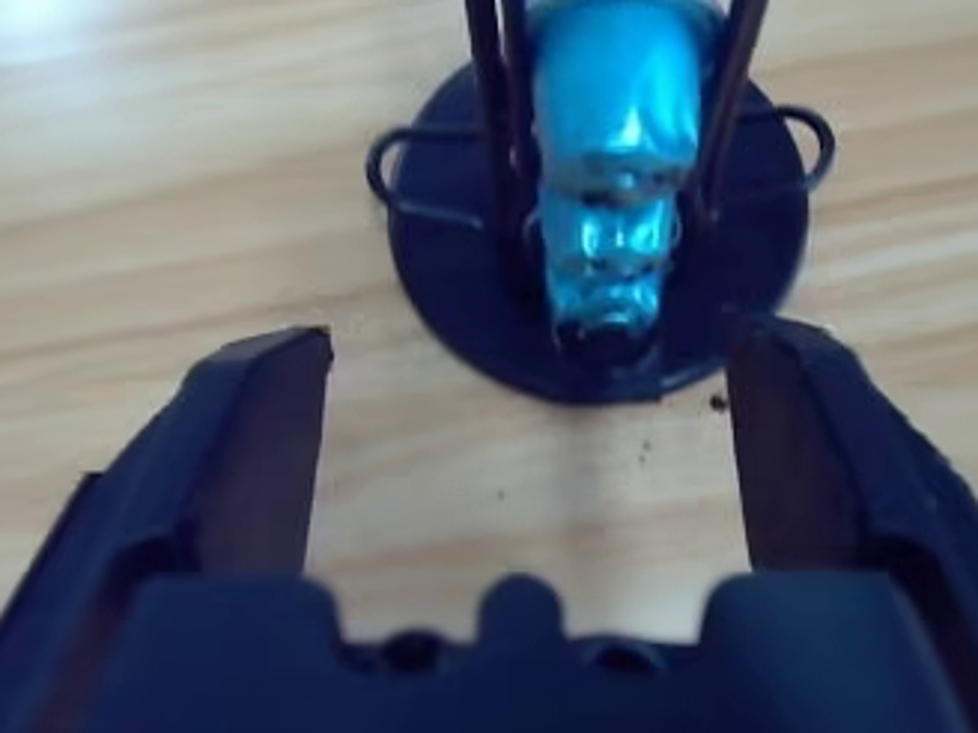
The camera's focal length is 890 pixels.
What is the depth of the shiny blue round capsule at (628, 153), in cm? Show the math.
Real span ≈ 2.5 cm
Edges: (541, 153), (699, 153)
Apparent span = 699 - 541 = 158 px
Distance = focal length × real span / apparent span = 890 × 2.5 / 158 = 14.1 cm
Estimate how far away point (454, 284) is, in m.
0.23
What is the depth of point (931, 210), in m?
0.24
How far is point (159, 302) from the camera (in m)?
0.24
